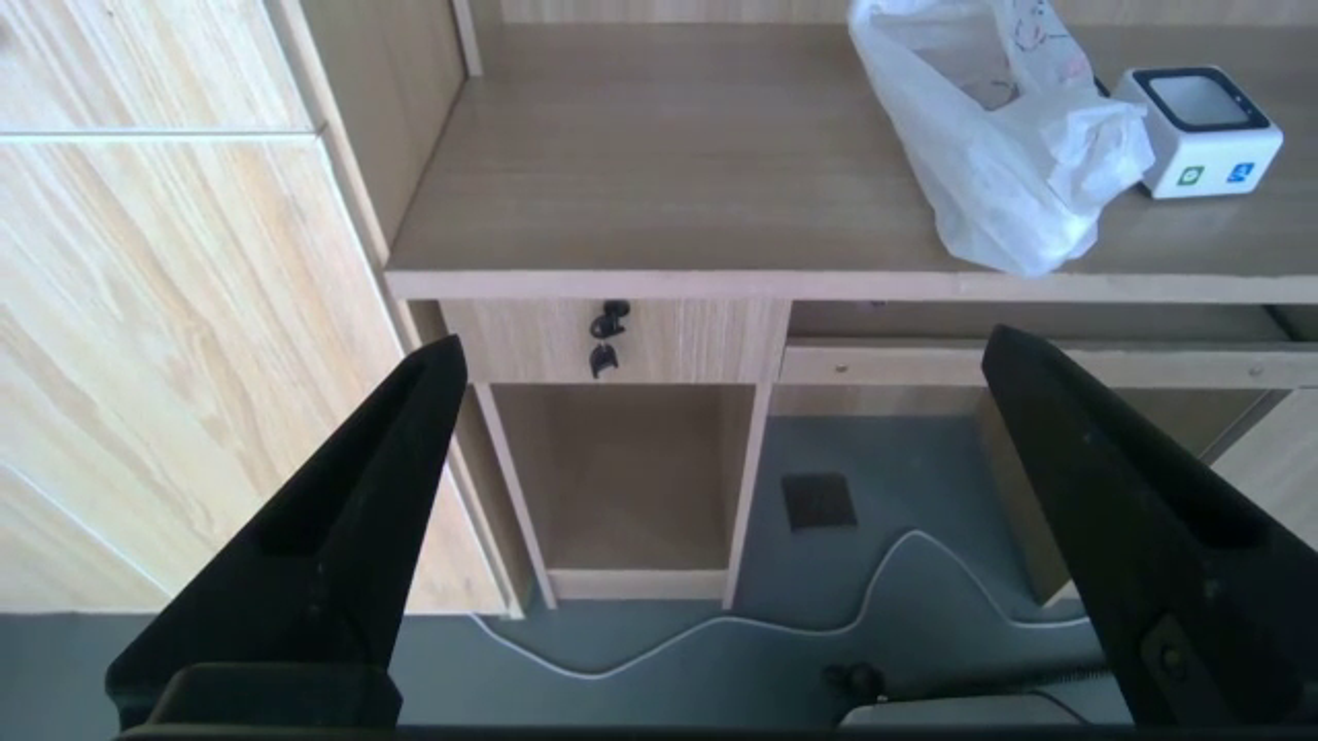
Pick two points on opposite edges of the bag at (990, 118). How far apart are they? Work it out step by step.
Physical size ~ 15.4 cm
Edge pixels: (908, 156), (1092, 73)
Apparent size = sqrt((1092 - 908)**2 + (156 - 73)**2) = 202 px
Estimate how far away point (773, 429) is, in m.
1.196
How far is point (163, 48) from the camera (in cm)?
36.7
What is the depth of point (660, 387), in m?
1.108
